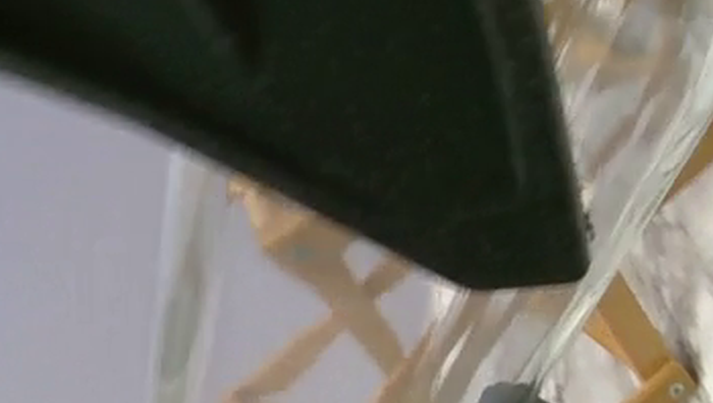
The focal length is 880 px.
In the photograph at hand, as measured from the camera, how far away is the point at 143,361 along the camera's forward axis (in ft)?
2.228

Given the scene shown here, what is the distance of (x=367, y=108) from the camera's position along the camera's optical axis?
75mm

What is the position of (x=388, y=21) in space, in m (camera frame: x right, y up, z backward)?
(0.002, 0.014, -0.071)

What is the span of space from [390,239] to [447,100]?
0.050 ft

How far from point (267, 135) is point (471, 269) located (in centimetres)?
2.3

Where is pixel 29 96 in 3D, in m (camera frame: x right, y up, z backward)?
(-0.282, 0.090, -0.749)

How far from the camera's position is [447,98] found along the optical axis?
0.242 feet

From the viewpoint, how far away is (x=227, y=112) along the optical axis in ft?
0.248

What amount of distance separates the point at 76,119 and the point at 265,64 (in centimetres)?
72.2

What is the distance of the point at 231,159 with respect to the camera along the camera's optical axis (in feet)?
0.259

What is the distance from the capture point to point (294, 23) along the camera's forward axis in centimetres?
7.1

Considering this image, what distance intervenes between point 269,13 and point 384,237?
0.024 meters

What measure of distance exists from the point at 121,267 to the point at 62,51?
0.661m

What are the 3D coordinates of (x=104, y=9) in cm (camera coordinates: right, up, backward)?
(-2.0, 1.5, -7.1)

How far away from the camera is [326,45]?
0.237 ft

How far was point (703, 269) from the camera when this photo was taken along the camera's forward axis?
0.479 meters

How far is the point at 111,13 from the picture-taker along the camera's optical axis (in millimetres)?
71

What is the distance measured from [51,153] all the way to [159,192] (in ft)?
0.314
